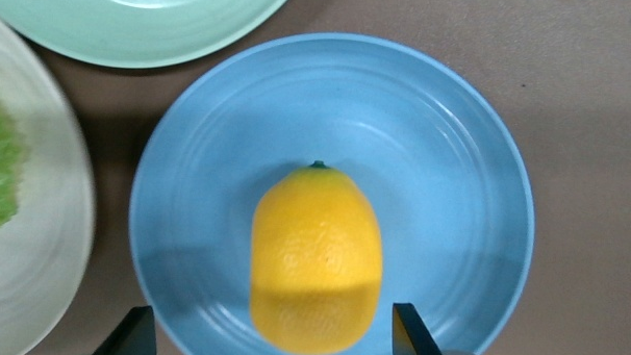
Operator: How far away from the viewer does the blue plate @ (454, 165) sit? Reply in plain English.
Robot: From the lens, the blue plate @ (454, 165) is about 0.201 m away.
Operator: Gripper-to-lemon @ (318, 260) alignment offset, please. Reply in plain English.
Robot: To line the gripper up with the lemon @ (318, 260), it should move 0.018 m right and 0.020 m up.
